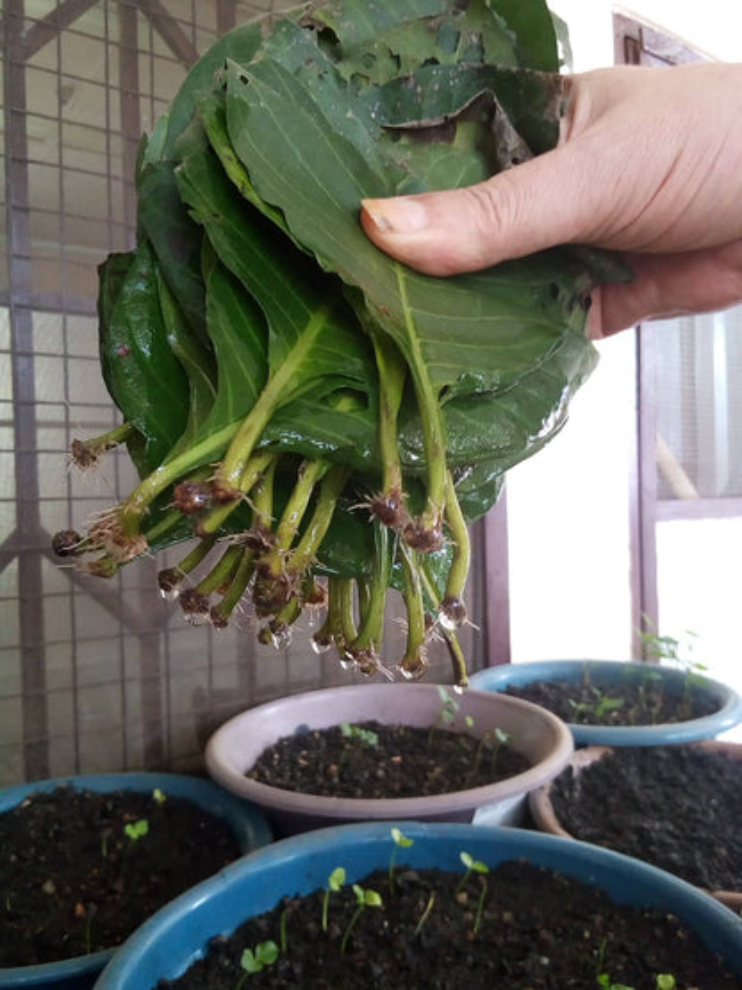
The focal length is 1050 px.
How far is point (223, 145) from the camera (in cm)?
38.8
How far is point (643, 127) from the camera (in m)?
0.47
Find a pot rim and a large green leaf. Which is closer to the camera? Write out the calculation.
Pot rim: pixel (377, 805), depth ≈ 62.9 cm
Large green leaf: pixel (395, 297), depth ≈ 39.4 cm
Depths: 39.4 < 62.9
Answer: large green leaf
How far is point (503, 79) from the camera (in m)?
0.43
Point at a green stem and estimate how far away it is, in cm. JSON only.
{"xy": [428, 418], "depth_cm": 38.0}
